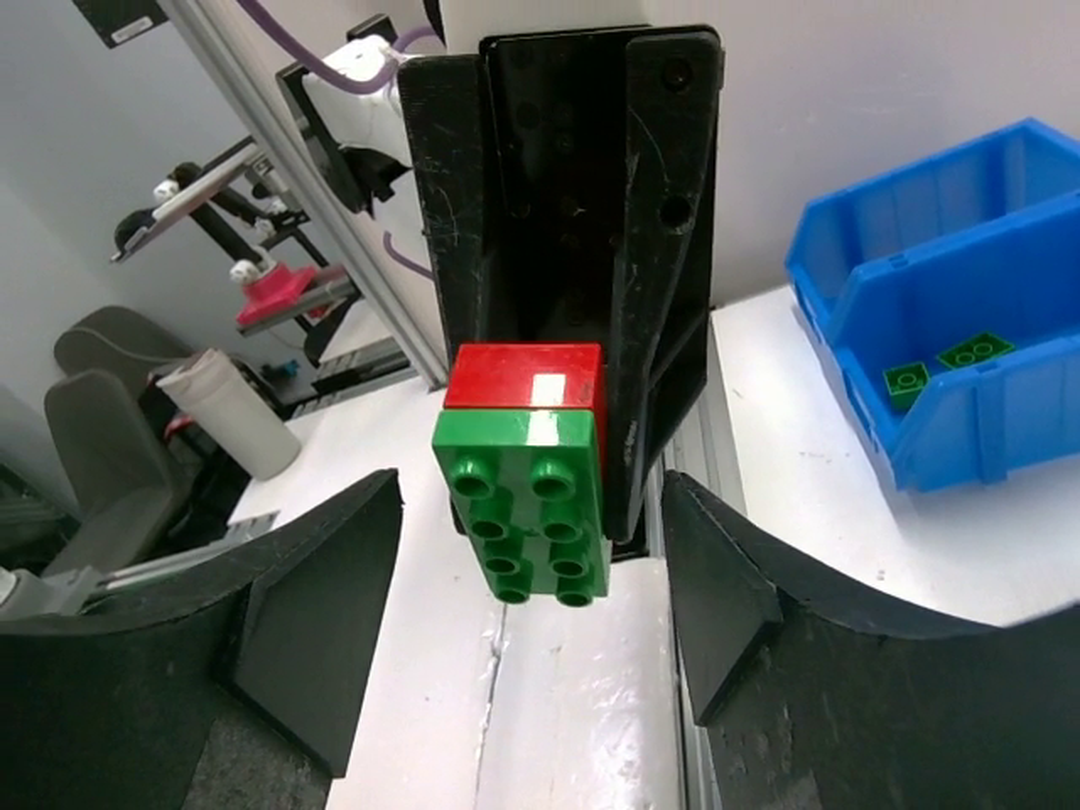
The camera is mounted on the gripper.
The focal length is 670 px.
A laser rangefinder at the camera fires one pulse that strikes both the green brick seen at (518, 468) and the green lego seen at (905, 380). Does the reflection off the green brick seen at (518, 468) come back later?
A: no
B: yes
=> A
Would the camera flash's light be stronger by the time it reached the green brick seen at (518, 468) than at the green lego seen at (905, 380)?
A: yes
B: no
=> A
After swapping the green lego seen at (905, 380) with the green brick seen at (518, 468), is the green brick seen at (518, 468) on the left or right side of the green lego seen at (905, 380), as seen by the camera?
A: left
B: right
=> B
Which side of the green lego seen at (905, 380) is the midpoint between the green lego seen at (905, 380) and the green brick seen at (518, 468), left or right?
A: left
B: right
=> A
